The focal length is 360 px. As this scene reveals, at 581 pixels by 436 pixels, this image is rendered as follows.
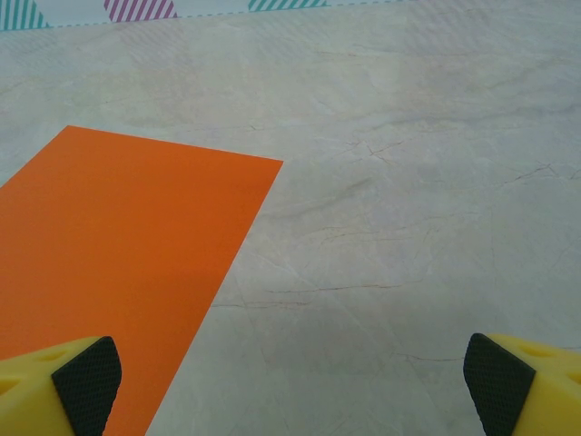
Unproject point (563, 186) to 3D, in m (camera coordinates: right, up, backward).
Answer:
(0.151, 0.018, -0.193)

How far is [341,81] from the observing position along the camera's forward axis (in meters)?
0.28

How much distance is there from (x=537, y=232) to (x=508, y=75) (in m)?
0.14

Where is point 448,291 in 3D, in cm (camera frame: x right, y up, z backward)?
(7.5, -3.3, -16.5)

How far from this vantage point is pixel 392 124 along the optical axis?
241mm

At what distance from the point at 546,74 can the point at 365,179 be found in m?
0.17

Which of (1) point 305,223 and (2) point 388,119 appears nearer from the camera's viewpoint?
(1) point 305,223

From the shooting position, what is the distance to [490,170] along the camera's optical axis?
0.21m

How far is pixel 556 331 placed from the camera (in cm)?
14.8

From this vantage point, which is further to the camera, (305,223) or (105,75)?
(105,75)

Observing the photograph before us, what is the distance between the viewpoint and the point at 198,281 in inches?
7.27

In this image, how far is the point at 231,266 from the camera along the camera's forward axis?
188mm

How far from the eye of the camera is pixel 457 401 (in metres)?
0.14

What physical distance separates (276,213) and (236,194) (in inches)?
1.18

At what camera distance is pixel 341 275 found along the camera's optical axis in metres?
0.18

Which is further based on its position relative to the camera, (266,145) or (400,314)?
(266,145)

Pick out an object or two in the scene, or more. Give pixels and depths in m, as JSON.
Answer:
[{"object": "sheet", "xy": [118, 263], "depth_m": 0.198}]

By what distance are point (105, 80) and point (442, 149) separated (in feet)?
0.97
